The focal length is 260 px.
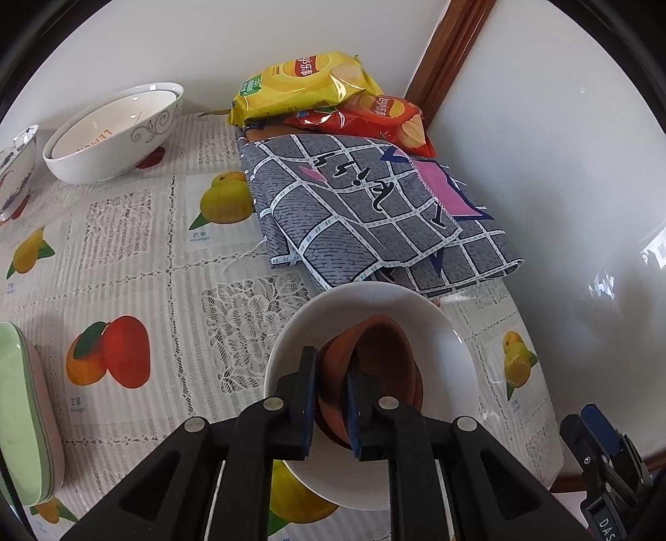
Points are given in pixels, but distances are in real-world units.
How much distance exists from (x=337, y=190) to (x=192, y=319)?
0.156 metres

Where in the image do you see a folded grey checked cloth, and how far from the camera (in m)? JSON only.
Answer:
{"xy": [366, 217], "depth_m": 0.204}

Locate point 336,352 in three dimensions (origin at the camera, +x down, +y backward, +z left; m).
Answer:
(0.027, -0.105, -0.003)

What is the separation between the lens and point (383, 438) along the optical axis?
6.3cm

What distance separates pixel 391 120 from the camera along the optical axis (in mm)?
271

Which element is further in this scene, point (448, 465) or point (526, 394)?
point (526, 394)

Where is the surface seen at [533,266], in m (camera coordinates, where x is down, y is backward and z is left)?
(-0.038, -0.326, -0.341)

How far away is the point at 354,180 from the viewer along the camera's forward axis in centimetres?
22.2

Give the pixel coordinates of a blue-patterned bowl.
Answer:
(16, 166)

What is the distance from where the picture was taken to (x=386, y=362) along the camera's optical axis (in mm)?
134

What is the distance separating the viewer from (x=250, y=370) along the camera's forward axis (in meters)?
0.157

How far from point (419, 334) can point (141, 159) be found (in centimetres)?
31.9

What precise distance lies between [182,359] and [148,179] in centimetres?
19.5

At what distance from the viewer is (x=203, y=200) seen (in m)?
0.208

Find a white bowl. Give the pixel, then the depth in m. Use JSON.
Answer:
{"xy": [437, 333], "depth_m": 0.147}

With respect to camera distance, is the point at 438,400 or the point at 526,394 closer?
the point at 438,400

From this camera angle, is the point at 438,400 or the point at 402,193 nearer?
the point at 438,400

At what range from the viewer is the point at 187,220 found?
196 mm

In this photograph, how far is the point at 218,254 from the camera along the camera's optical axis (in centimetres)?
18.9

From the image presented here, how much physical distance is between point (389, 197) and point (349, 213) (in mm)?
68
